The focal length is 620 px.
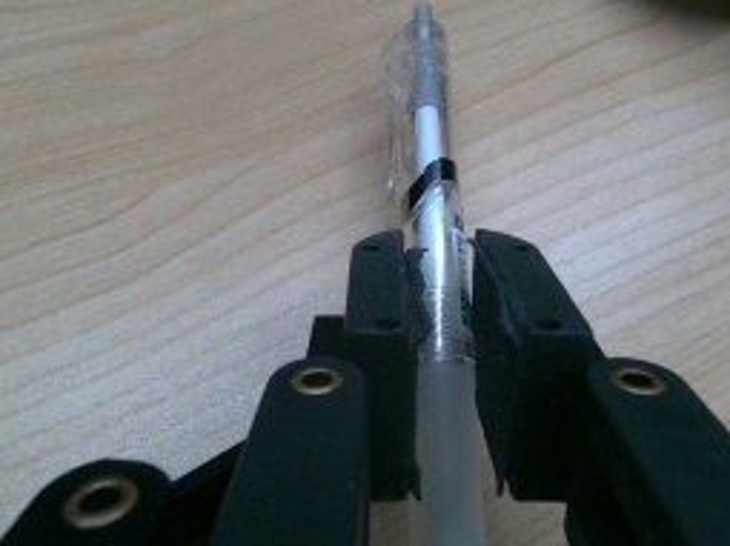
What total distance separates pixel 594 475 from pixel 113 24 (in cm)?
18.1

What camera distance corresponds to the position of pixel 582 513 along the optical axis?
7.2 cm

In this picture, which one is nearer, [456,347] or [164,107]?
[456,347]

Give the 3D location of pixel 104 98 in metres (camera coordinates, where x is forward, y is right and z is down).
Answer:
(0.168, -0.070, -0.047)

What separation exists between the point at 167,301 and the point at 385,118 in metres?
0.07

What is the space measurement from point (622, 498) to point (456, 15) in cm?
15.8

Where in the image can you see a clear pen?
[427,164]

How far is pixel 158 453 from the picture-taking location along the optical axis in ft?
0.39

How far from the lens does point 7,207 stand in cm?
14.9

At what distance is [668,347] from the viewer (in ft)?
0.41

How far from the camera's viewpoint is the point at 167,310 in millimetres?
133

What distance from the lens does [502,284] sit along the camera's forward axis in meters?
0.09

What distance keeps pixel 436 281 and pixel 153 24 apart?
0.14 m

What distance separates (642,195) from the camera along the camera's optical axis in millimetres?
146

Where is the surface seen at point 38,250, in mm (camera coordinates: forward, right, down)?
(142, -74, -5)

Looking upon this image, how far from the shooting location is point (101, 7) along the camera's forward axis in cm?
18.9

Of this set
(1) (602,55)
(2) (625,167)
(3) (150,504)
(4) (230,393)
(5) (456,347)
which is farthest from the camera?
(1) (602,55)

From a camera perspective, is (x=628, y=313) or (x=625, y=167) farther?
(x=625, y=167)
